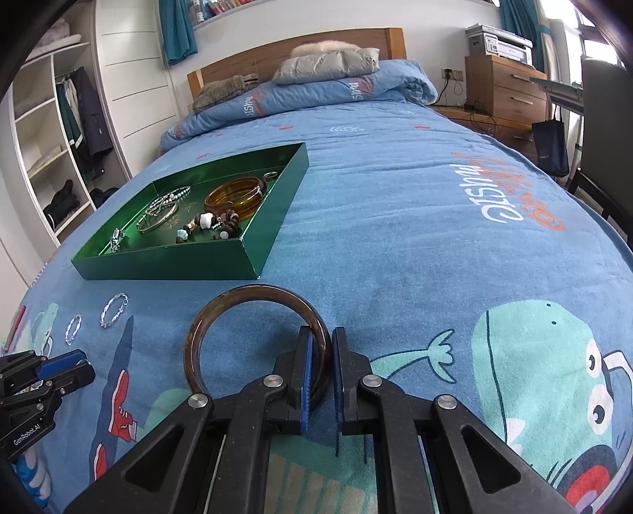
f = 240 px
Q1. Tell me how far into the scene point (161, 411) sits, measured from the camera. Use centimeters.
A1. It's roughly 9.8 cm from the lens.

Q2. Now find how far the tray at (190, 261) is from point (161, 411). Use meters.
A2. 0.104 m

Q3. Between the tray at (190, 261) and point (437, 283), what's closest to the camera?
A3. Point (437, 283), I think.

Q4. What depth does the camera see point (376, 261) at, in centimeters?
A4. Around 15.6 cm.

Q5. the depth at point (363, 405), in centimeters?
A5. About 7.1 cm.

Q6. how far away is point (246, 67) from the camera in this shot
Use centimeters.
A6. The depth is 119.9 cm.

